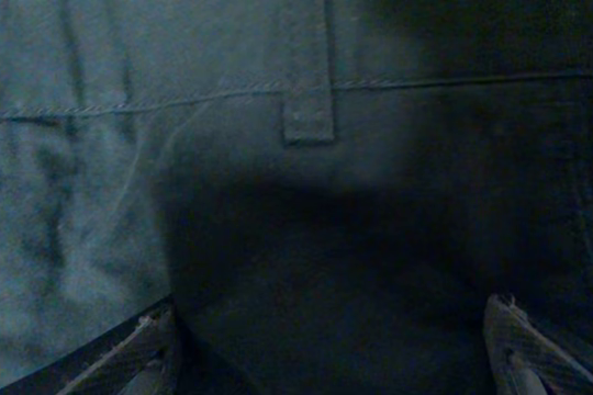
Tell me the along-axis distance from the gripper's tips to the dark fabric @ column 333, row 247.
~1.3 cm
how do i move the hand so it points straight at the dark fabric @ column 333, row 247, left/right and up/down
right 0.1 cm, then up 1.6 cm
